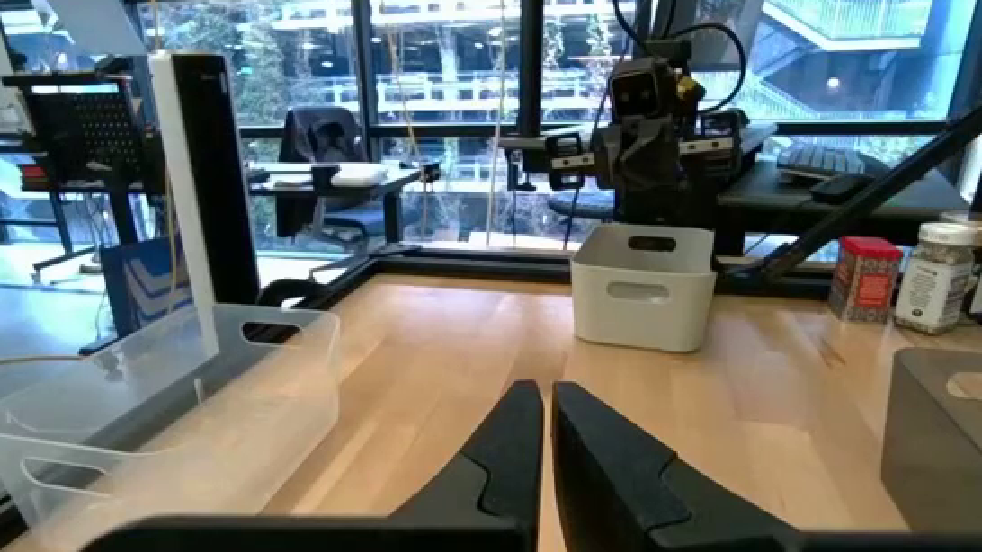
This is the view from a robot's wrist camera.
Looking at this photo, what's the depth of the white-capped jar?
Maybe 568 mm.
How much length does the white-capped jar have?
About 109 mm.
